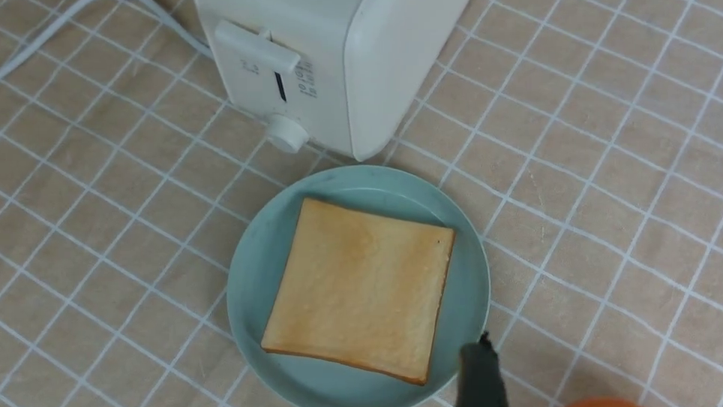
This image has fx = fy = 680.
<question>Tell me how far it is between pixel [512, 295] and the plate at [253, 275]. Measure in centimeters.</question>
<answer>The distance is about 19.2 centimetres.</answer>
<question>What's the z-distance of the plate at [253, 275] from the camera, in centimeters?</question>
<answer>It's 50.7 centimetres away.</answer>
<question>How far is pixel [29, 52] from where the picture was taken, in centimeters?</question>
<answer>Roughly 62.9 centimetres from the viewpoint.</answer>
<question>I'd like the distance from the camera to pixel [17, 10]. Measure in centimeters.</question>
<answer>Around 65.5 centimetres.</answer>
